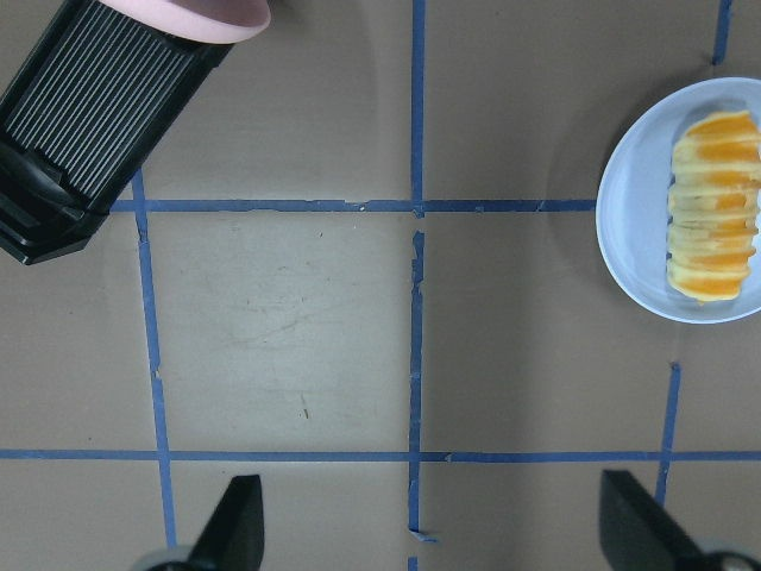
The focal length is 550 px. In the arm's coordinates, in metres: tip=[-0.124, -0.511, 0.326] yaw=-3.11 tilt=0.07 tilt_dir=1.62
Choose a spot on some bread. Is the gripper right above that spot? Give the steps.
Bread: pixel (714, 205)
Going straight down, the gripper lands at: (399, 282)
Error right in the image ≈ 0.243 m
Error up in the image ≈ 0.065 m
Image right, in the arm's axes = (cos(yaw), sin(yaw)) = (cos(-3.11), sin(-3.11)) = (-1.000, -0.032)
Image up, in the arm's axes = (-sin(yaw), cos(yaw)) = (0.032, -1.000)
Move = error right · image right + error up · image up = 0.243 · (-1.000, -0.032) + 0.065 · (0.032, -1.000) = (-0.241, -0.073) m
Goal = tip + move = (-0.124, -0.511) + (-0.241, -0.073) = (-0.365, -0.584) m
Distance to move = √((-0.241)² + (-0.073)²) = 0.252 m
Lined up (within 0.02 m)? 0.252 ≥ 0.02, so no
